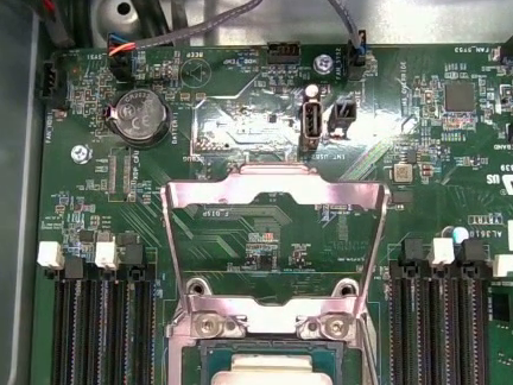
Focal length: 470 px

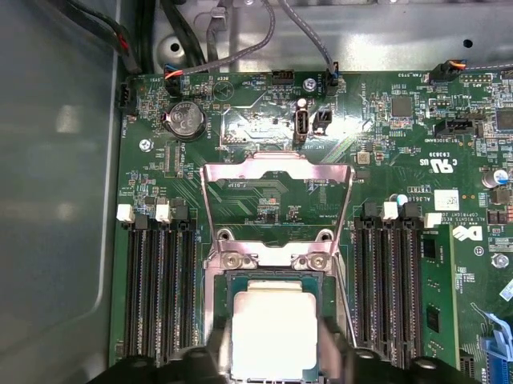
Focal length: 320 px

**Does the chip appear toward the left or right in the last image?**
right

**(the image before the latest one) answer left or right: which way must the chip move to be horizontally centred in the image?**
left

